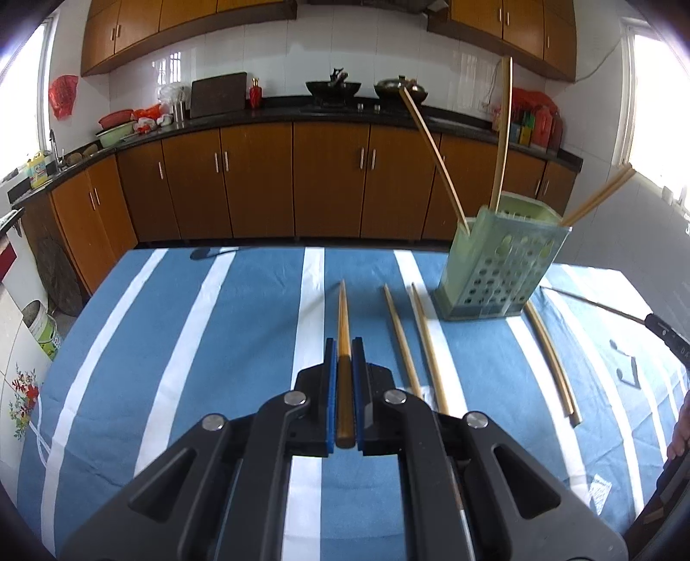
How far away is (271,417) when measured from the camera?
0.064 metres

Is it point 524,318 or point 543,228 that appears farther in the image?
point 524,318

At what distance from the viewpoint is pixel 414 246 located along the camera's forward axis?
163.1 cm

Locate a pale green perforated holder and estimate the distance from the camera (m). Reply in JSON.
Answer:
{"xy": [495, 275], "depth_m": 0.257}

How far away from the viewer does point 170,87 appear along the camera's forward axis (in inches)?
47.40

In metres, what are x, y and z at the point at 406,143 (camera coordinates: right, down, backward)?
(0.320, -0.713, -1.211)

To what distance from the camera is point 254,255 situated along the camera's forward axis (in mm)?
373

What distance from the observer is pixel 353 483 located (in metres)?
0.159

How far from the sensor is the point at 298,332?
27.4 cm

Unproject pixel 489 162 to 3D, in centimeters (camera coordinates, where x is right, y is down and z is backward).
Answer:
(84.1, -69.5, -126.0)

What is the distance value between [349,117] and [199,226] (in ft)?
3.527

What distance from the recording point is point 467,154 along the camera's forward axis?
123.9cm

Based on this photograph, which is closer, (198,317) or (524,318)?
(198,317)

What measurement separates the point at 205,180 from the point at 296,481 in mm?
1505

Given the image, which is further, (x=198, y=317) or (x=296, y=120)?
(x=296, y=120)

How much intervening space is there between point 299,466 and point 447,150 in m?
1.485

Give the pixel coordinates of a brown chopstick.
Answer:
(342, 310)

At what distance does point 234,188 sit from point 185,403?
4.455 ft

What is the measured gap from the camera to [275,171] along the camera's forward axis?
4.176 feet
